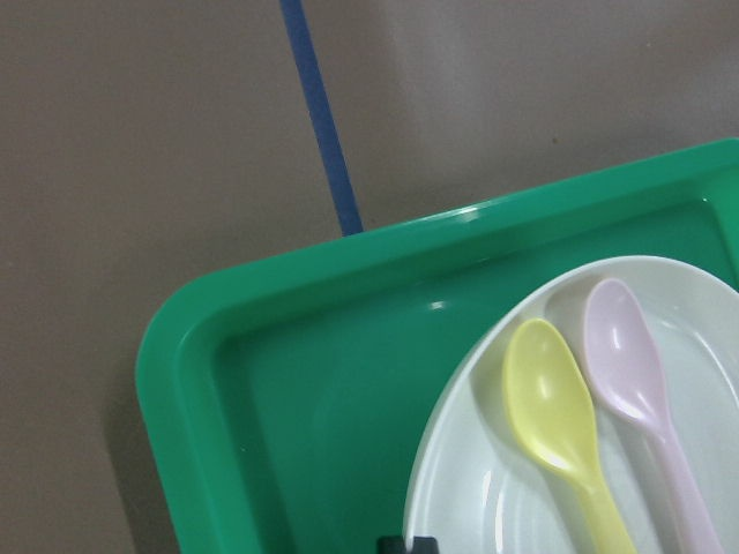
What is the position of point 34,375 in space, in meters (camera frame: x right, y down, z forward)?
(-0.160, 0.041, 0.232)

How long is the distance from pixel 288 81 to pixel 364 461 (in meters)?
0.18

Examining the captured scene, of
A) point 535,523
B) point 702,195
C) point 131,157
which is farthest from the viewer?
point 702,195

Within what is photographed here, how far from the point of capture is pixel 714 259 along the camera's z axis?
0.29 metres

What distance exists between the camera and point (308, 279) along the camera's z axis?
0.22 m

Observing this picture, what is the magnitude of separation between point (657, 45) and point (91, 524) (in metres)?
0.38

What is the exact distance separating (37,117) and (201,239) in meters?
0.09

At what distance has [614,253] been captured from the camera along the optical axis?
28.3 centimetres

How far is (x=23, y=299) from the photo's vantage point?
235 mm

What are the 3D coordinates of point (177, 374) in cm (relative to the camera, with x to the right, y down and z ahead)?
(-9.0, 3.6, 20.9)

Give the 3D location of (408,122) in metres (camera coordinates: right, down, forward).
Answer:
(-0.006, -0.079, 0.288)

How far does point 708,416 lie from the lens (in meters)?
0.23

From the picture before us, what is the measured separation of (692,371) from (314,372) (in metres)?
0.16

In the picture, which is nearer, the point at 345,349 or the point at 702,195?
the point at 345,349

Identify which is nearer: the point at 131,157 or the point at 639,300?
the point at 639,300

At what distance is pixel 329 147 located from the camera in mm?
276

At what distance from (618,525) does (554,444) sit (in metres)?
0.04

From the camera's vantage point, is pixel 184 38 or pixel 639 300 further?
pixel 184 38

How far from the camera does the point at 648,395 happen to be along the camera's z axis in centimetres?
21.2

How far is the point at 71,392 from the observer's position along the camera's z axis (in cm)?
23.4

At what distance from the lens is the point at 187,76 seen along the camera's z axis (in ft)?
0.88

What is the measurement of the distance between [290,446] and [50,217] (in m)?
0.14

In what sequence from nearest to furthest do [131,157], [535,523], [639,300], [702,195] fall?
[535,523] → [639,300] → [131,157] → [702,195]
